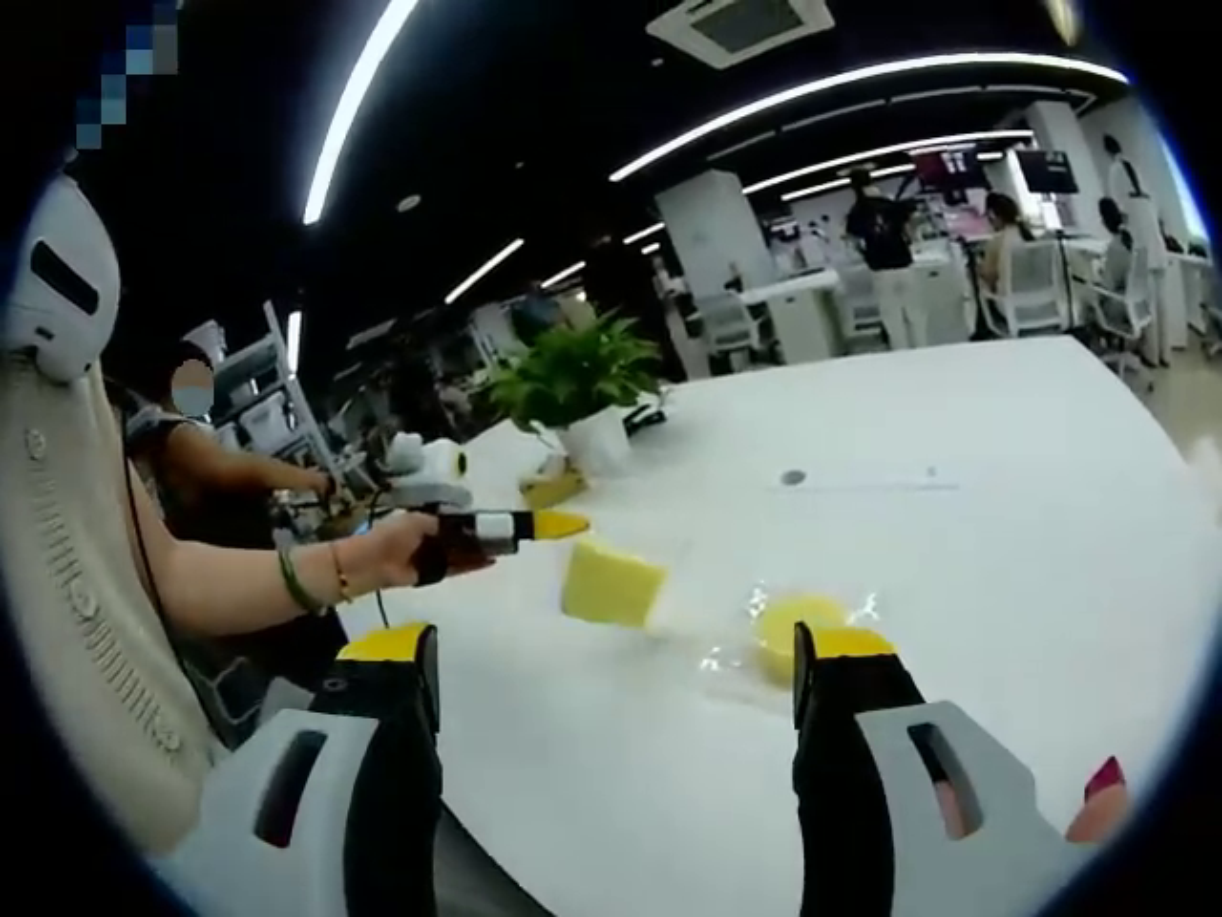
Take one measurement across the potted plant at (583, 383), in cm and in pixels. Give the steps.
True size ≈ 28.6 cm
Opposite edges: (552, 429), (628, 319)
Size in pixels = √((628 − 552)² + (429 − 319)²) = 134 px
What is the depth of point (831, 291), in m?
2.781
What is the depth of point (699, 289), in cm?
532.9
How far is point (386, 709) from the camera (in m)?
0.062
